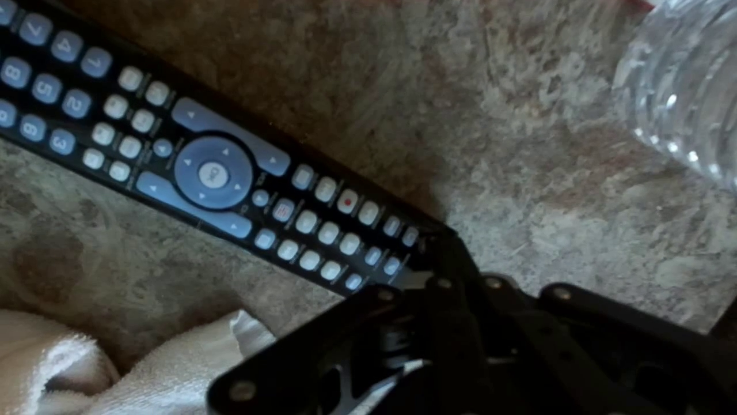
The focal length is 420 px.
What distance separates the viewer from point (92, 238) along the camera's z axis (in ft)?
0.592

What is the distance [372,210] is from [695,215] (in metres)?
0.167

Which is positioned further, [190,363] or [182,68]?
[190,363]

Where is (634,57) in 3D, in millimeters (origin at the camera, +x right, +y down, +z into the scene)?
(98, -57, 157)

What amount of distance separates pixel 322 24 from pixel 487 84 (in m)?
0.069

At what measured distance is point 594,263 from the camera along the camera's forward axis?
216 millimetres

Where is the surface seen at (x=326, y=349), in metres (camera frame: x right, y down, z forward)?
(-0.011, 0.032, 0.098)

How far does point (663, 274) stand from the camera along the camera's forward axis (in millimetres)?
224

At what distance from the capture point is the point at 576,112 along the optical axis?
179 mm

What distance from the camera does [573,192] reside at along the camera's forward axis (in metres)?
0.196

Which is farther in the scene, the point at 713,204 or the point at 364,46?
the point at 713,204

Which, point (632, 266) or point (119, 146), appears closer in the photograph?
point (119, 146)

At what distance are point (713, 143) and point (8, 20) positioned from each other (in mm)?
212

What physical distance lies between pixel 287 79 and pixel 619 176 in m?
0.154

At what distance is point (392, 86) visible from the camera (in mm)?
165

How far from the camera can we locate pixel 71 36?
5.03 inches

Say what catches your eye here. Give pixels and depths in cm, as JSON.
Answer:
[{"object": "black remote control", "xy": [214, 174], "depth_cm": 14.6}]

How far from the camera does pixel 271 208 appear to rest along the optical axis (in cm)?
15.5
